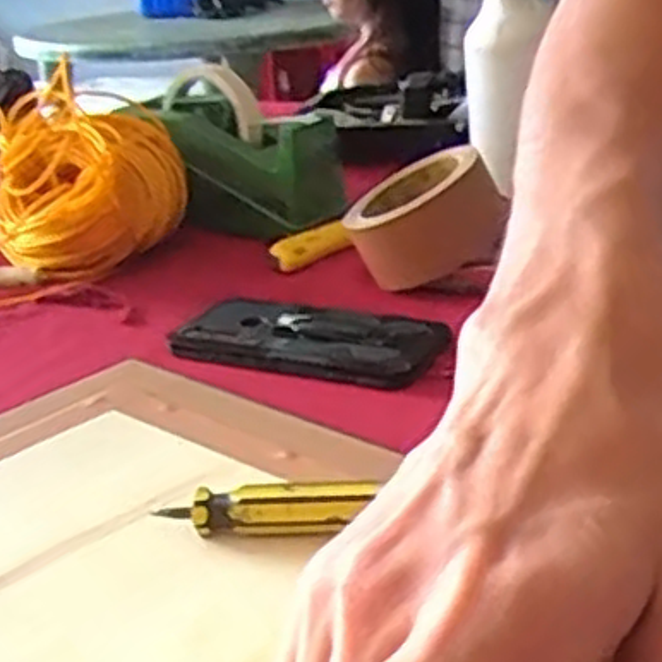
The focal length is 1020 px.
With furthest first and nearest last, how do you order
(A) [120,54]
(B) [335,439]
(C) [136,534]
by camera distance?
1. (A) [120,54]
2. (B) [335,439]
3. (C) [136,534]

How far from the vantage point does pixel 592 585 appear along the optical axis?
0.562ft

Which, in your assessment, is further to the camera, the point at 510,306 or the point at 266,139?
the point at 266,139

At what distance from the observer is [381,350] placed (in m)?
0.594

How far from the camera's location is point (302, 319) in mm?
641

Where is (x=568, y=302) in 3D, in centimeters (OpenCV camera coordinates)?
(5.3, -0.6, 23.2)

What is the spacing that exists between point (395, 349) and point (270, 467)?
17.0cm

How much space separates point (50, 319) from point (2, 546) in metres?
0.337

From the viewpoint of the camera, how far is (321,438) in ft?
1.528

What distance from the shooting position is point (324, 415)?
19.82 inches

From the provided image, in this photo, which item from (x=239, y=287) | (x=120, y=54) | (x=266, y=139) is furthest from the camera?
(x=120, y=54)

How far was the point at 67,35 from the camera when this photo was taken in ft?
7.787

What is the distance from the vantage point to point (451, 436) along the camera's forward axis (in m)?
0.211

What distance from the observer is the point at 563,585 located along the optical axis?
16.8 centimetres

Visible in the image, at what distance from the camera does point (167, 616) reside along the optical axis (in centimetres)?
34.6

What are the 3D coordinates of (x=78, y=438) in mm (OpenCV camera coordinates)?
(-121, 51, 484)

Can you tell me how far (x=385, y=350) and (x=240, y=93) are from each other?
0.327m

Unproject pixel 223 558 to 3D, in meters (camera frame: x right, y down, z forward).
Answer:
(-0.040, 0.085, 0.377)

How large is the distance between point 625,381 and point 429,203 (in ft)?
1.477

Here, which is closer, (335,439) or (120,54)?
(335,439)

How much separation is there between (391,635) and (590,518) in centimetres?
4.0

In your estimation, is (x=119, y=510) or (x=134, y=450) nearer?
(x=119, y=510)

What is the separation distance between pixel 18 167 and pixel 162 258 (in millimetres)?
140
